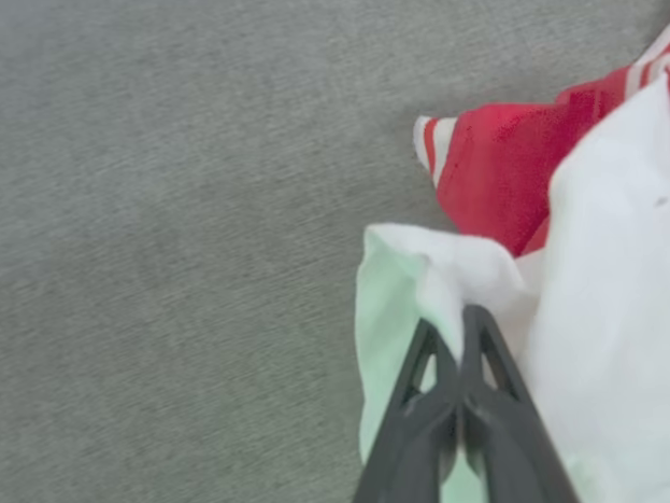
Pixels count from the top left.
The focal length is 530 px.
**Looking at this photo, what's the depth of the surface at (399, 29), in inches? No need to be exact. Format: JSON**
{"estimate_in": 8}

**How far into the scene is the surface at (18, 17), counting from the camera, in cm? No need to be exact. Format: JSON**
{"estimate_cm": 23}

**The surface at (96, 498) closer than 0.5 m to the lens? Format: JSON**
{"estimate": true}

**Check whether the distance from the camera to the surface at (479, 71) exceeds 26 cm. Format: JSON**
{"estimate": false}

